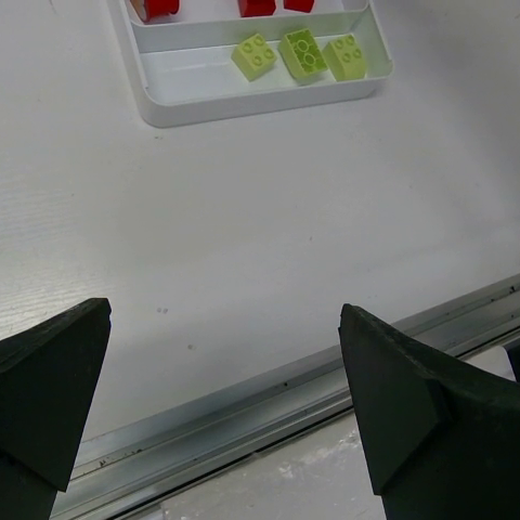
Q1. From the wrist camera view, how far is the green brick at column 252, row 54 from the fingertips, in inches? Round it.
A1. 14 in, roughly.

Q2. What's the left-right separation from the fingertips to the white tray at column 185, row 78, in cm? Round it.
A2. Probably 5 cm left.

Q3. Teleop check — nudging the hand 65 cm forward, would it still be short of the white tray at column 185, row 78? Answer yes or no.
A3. No

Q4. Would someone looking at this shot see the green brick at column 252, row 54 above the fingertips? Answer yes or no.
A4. Yes.

